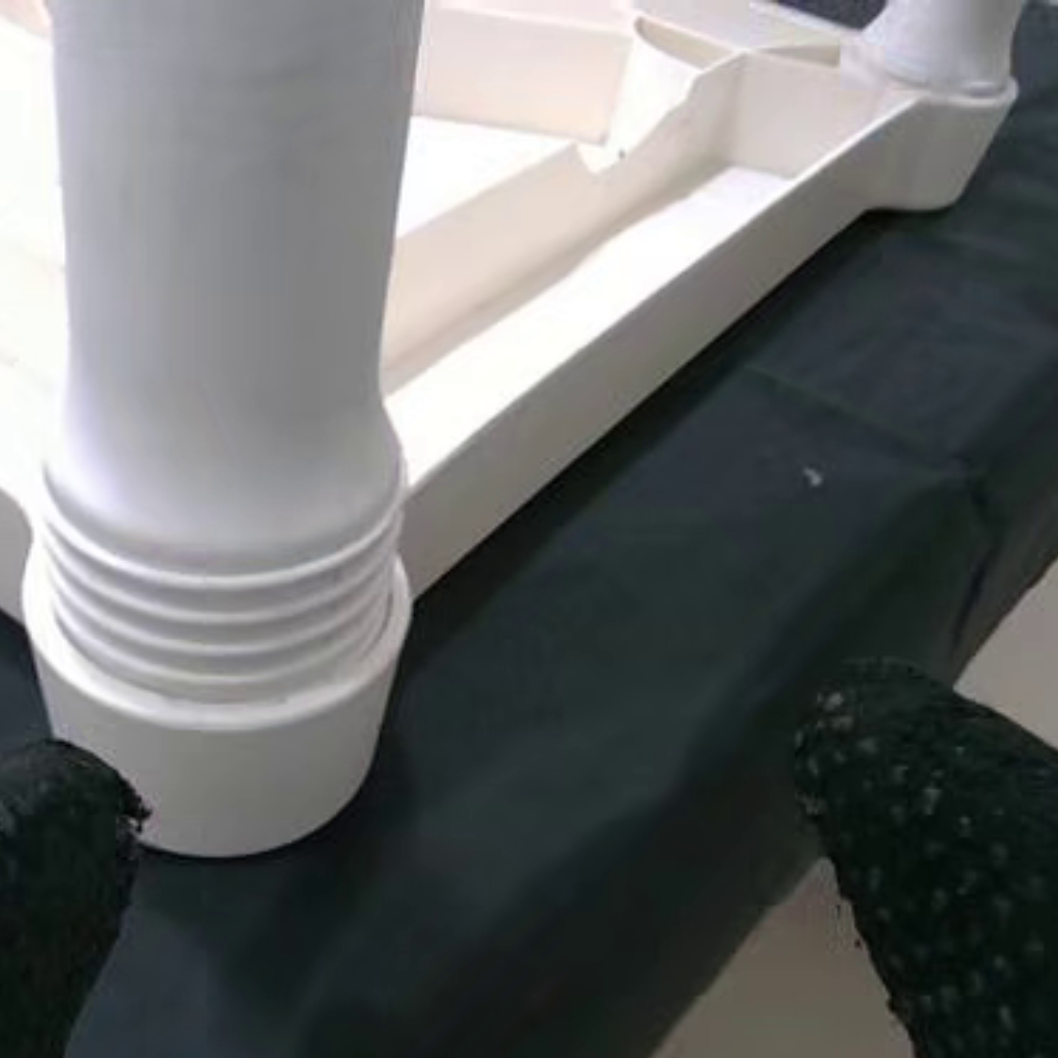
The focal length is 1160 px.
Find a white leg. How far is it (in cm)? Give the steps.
Location: (213, 586)
Edges: (66, 423), (391, 430)
Size in the image = sqrt((391 - 66)^2 + (430 - 423)^2) = 325 px
Actual size ≈ 4.1 cm
Distance = focal length * actual size / size in the image = 1160 * 4.1 / 325 = 14.6 cm
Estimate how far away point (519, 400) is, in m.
0.224
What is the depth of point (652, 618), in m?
0.239
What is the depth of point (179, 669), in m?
0.155
